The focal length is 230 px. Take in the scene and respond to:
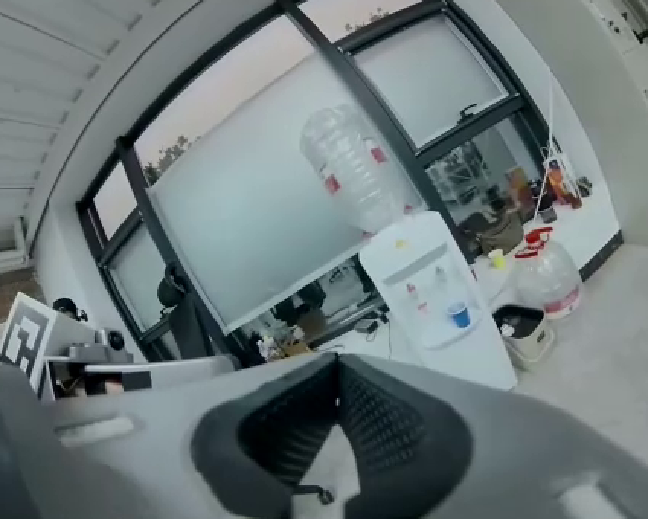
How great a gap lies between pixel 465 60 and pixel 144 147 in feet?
8.358

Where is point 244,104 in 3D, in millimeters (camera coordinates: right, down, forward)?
(-551, -1040, 1333)

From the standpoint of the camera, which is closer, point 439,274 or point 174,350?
point 439,274

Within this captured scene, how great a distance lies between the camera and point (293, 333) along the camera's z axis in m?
1.690

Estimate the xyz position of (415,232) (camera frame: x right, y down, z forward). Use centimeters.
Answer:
(29.2, -8.3, 70.1)

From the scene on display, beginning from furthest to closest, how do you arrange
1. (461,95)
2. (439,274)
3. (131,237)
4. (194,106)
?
(131,237) → (194,106) → (461,95) → (439,274)

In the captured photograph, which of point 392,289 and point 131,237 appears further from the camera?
point 131,237

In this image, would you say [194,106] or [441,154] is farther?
[194,106]

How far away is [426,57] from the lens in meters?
1.089

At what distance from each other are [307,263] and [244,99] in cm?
119.5

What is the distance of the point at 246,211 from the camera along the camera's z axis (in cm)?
146.3

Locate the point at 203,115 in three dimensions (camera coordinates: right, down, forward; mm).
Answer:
(-894, -1035, 1401)

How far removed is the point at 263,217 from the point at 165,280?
0.715m

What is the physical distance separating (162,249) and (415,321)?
1746mm

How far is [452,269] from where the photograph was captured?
0.731 meters

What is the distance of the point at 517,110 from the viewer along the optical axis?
1027 mm

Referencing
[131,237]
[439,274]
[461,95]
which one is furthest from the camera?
[131,237]

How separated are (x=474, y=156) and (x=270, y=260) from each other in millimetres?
1522

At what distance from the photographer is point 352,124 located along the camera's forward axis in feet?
2.304

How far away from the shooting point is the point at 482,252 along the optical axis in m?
1.194

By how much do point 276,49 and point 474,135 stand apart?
4.717 feet

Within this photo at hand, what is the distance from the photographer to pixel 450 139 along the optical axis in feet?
3.698

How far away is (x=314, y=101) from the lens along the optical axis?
49.41 inches
